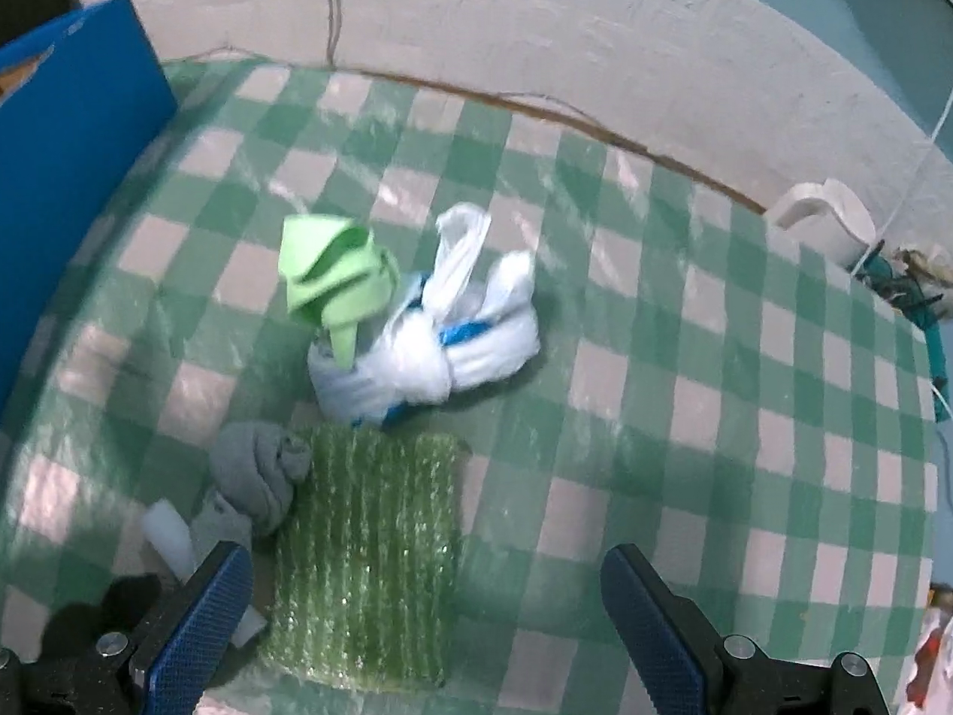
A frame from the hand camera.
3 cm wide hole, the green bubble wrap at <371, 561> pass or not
no
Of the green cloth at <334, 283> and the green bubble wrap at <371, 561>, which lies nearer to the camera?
green cloth
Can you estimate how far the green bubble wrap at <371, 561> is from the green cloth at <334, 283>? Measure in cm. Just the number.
10.4
